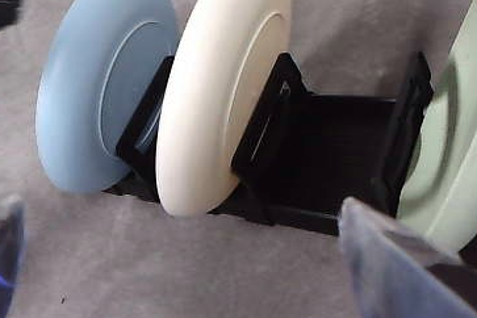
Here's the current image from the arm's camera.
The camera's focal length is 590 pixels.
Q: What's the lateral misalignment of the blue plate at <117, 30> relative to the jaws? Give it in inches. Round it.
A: Left by 2in
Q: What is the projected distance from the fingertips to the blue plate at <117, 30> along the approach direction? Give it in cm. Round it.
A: Around 33cm
